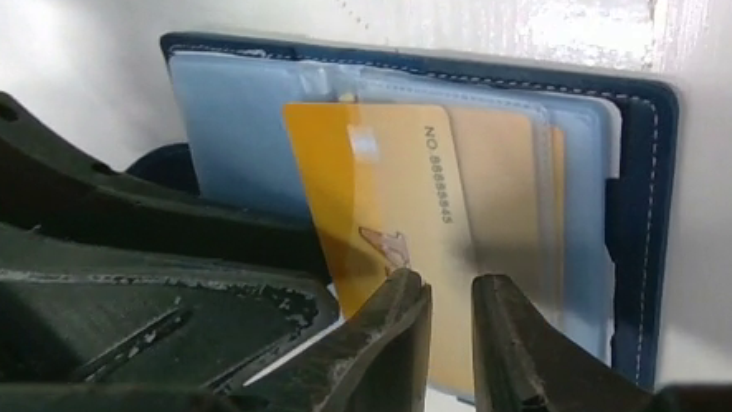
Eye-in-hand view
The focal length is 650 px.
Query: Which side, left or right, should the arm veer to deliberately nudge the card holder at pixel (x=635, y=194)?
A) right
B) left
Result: A
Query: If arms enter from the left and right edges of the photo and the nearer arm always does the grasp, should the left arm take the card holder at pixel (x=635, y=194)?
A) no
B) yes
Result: A
